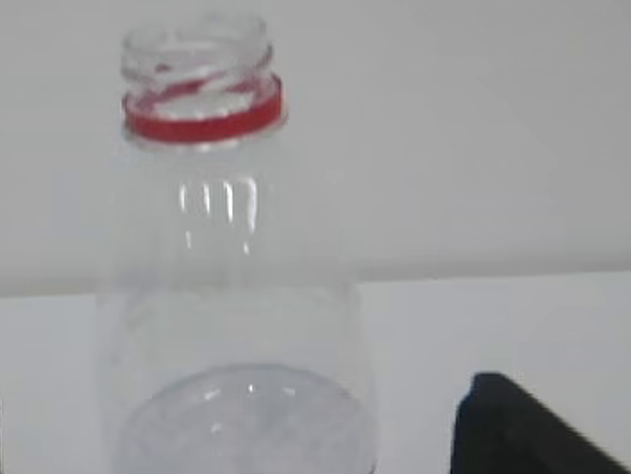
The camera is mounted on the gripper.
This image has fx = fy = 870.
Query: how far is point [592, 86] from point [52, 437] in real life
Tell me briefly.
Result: The distance is about 32.5 cm.
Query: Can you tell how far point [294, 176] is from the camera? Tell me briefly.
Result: The camera is 49.5 cm from point [294, 176].
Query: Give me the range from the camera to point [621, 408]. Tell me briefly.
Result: Roughly 41.4 cm.
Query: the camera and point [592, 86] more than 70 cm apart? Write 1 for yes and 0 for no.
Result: 0
